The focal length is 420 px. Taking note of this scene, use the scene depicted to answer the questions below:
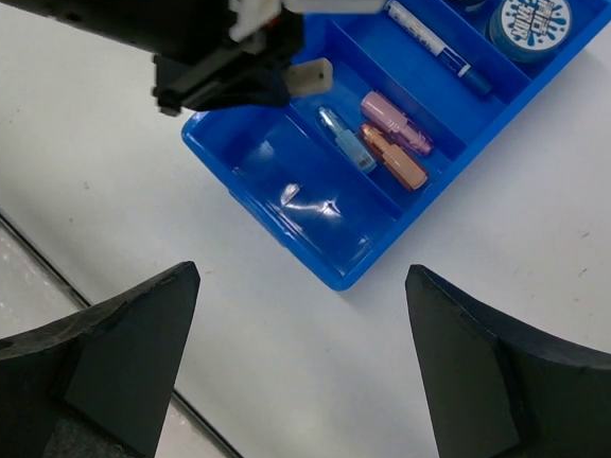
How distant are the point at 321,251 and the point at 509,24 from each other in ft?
0.874

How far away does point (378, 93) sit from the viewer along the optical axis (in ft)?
1.361

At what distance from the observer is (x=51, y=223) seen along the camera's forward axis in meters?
0.452

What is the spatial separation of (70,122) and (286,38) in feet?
1.215

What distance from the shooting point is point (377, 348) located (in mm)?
418

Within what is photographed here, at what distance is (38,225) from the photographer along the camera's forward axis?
45.3 cm

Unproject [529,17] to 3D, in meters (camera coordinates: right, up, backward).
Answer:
(0.194, 0.183, -0.348)

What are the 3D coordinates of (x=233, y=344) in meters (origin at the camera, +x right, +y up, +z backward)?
(-0.073, -0.117, -0.430)

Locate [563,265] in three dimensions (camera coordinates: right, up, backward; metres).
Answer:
(0.259, -0.037, -0.408)

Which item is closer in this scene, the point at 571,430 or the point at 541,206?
the point at 571,430

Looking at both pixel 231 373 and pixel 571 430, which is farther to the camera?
pixel 231 373

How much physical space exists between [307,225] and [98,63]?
293 millimetres

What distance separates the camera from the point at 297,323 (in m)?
0.426

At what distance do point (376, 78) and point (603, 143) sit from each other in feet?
0.796

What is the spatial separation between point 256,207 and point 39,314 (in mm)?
277

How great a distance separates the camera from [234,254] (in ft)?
1.424

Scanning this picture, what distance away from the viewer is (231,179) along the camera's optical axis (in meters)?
0.352

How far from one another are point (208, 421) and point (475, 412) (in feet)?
1.318

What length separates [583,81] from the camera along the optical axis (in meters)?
0.416

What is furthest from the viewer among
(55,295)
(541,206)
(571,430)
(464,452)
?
(55,295)

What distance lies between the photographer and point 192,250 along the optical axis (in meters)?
0.438

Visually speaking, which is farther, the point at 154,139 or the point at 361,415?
the point at 154,139

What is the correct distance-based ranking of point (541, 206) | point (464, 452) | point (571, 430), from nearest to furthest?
point (571, 430) < point (464, 452) < point (541, 206)
